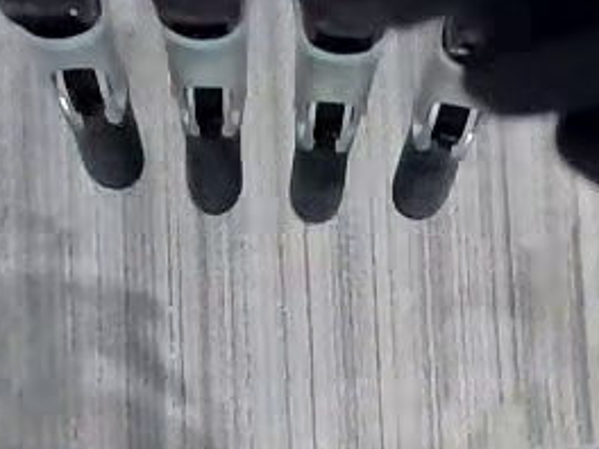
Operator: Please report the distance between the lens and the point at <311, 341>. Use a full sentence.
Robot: From the look of it, the point at <311, 341> is 26.8 in from the camera.
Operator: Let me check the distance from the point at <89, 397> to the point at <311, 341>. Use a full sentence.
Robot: The straight-line distance between the point at <89, 397> and the point at <311, 341> is 8.5 in.
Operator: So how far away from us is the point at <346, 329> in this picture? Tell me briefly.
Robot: The scene depth at the point at <346, 329> is 27.3 in.
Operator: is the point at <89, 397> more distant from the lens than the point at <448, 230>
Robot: no
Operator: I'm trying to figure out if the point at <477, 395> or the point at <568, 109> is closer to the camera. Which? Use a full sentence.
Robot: In this photo, of the point at <477, 395> and the point at <568, 109>, the one closer to the camera is the point at <568, 109>.
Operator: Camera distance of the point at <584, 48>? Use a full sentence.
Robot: The z-distance from the camera to the point at <584, 48> is 3.2 in.
